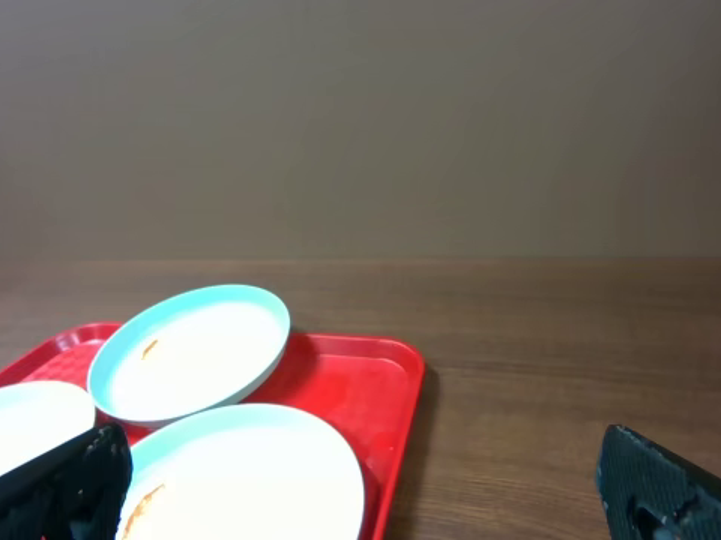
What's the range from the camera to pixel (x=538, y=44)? 0.480 metres.
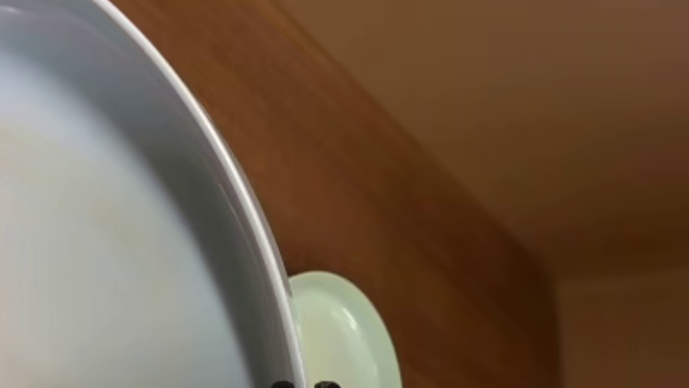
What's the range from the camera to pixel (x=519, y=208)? 0.719 metres.
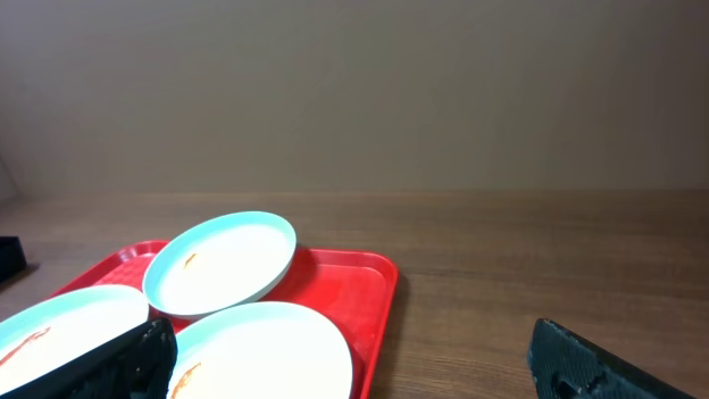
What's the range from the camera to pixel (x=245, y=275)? 0.433 metres.
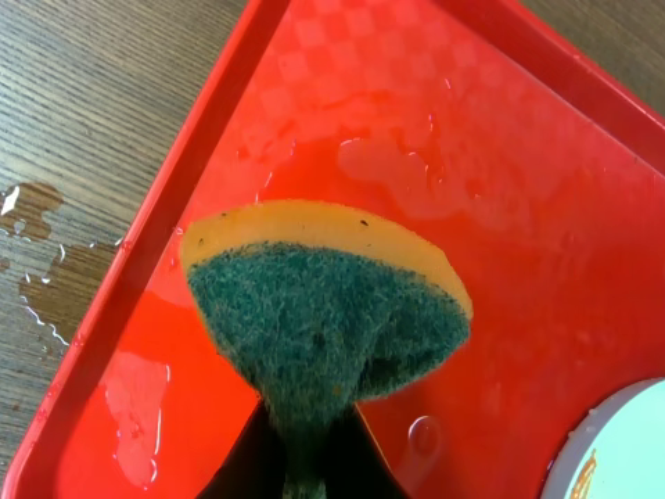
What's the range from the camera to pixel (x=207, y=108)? 0.165 metres.
